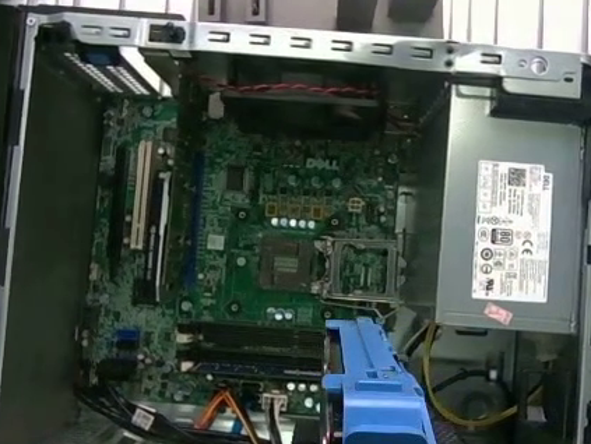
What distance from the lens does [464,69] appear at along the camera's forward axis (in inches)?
11.70

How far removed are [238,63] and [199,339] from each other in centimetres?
22.6

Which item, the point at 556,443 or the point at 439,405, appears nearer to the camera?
the point at 556,443

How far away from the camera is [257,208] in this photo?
0.45 m

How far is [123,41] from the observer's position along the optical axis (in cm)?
30.5

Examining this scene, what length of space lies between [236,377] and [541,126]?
11.26 inches

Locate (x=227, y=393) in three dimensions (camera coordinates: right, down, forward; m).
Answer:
(-0.050, 0.127, 0.412)

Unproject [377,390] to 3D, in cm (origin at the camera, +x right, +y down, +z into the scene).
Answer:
(2.0, 4.1, 13.2)

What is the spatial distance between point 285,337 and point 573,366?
0.706 ft

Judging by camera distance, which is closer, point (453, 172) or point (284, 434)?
point (453, 172)

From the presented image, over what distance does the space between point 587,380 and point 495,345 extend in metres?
0.16

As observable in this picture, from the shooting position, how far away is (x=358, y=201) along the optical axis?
0.44 m

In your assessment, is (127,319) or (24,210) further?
(127,319)

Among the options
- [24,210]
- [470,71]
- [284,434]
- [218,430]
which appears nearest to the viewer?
[470,71]

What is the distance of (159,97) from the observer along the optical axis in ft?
1.51

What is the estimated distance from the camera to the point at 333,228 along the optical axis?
44.6cm

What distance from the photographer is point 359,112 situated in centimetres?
33.6

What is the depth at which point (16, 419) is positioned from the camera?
330mm

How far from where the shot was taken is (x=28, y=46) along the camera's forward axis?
0.31 m

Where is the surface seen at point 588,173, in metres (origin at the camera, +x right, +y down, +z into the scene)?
(0.163, -0.027, 0.297)

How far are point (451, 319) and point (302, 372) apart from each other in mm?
164

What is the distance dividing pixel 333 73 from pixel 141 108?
0.21 meters

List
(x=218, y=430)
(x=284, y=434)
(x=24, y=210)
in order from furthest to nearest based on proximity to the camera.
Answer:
(x=284, y=434) → (x=218, y=430) → (x=24, y=210)
